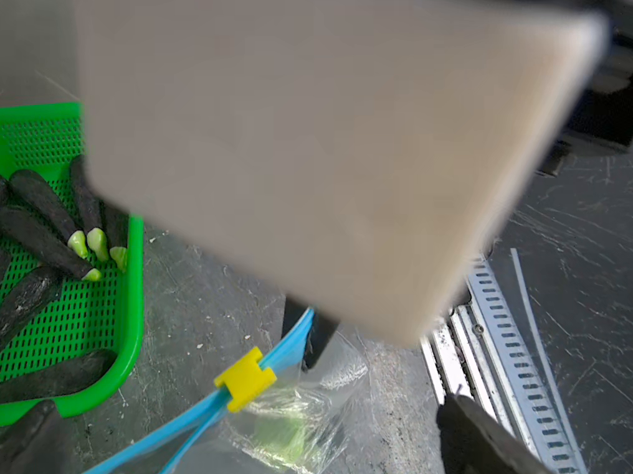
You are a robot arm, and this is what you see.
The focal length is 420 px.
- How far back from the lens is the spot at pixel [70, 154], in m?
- 0.557m
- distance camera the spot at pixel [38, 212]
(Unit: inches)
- 20.0in
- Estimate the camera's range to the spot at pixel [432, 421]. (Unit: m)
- 0.494m
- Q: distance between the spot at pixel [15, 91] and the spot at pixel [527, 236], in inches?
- 33.7in
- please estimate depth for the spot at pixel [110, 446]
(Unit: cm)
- 42.0cm
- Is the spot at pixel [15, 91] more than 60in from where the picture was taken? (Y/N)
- N
